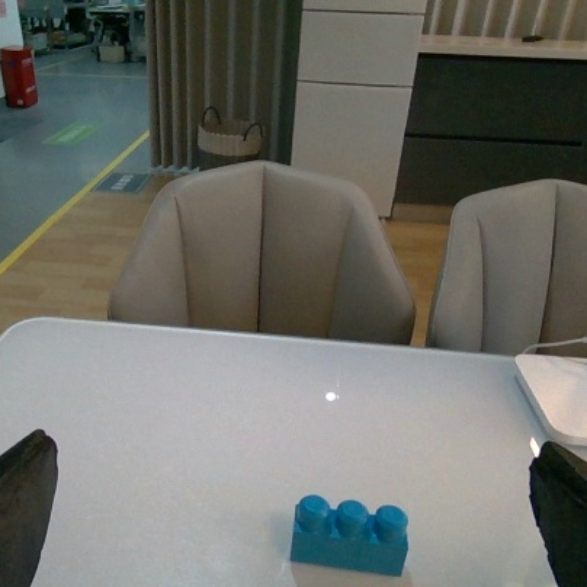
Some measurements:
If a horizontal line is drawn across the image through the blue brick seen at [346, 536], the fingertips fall above it.
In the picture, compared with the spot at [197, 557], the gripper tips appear higher.
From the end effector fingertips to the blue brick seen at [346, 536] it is 40.8 centimeters.
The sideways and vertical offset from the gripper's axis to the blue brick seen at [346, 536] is 8.1 centimeters right and 31.2 centimeters down.
